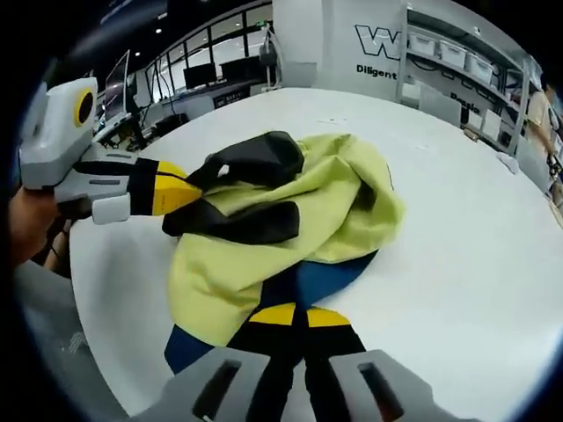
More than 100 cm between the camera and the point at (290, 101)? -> nope
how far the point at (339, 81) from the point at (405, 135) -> 231 cm
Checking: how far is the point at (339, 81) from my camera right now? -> 191 cm
